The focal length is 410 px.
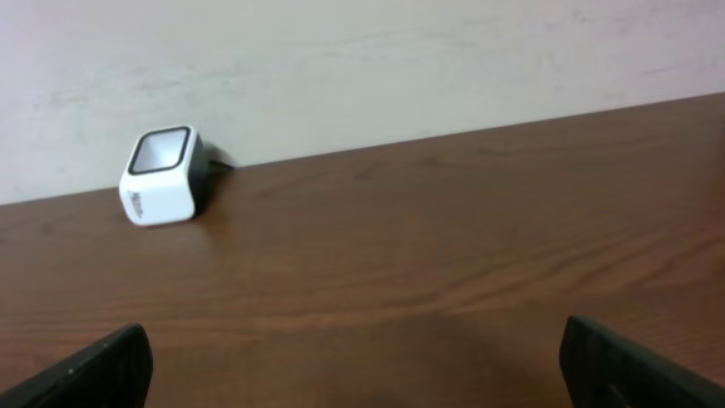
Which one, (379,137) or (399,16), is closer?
(399,16)

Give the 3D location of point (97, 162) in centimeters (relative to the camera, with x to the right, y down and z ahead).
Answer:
(-40.1, -6.3, 60.0)

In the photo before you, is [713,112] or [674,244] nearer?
[674,244]

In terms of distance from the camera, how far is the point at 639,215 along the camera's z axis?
14.80 inches

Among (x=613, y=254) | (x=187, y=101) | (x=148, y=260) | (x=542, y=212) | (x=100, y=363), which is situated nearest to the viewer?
(x=100, y=363)

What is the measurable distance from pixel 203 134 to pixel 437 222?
370 mm

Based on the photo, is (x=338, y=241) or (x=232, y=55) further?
(x=232, y=55)

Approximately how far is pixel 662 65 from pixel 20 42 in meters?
0.852

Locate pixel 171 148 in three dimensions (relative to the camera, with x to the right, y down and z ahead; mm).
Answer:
(-241, -70, 505)

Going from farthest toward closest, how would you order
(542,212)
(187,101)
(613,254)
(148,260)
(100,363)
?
(187,101) → (148,260) → (542,212) → (613,254) → (100,363)

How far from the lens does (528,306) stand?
304mm

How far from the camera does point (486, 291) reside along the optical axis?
1.063 feet

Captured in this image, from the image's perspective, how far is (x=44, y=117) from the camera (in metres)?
0.563

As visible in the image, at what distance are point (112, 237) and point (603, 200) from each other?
1.811 feet

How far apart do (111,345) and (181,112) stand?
21.63 inches

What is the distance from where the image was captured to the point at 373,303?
331mm

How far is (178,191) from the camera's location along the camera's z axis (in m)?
0.473

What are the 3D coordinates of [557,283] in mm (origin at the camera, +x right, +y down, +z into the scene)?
(152, 62, 321)

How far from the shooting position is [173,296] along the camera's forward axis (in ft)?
1.229

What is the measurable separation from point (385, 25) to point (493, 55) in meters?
0.149

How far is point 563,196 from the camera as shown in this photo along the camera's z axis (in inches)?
16.49

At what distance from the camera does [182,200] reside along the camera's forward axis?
479mm

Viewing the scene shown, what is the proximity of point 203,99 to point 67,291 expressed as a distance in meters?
0.293
